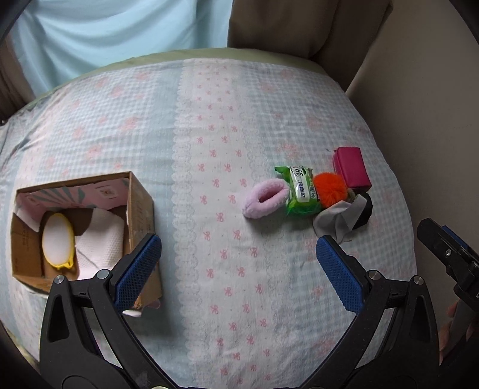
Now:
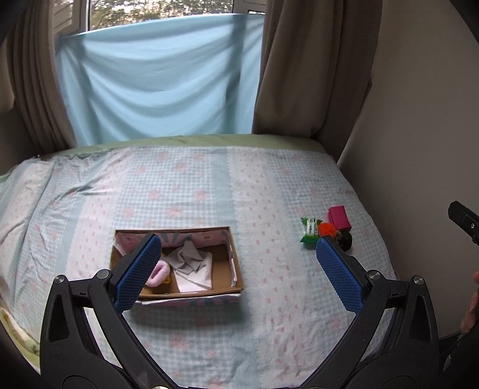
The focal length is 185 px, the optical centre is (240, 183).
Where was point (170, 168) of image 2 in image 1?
[105, 95]
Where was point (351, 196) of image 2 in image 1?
[366, 137]
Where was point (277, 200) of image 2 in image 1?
[249, 128]
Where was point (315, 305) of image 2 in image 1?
[298, 320]
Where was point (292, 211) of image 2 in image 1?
[274, 147]
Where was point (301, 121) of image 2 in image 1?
[296, 33]
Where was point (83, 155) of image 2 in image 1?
[32, 106]
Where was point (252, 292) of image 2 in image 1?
[187, 291]
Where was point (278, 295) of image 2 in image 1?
[233, 302]
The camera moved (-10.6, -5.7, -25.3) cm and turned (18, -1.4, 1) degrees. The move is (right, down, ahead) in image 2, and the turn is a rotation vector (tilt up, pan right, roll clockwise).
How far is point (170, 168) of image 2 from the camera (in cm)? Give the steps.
In image 1: (105, 95)
Lens distortion: too large to triangulate
Depth ≈ 70.8 cm
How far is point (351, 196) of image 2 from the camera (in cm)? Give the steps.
In image 1: (366, 137)
Lens distortion: too large to triangulate
Depth ≈ 69.2 cm
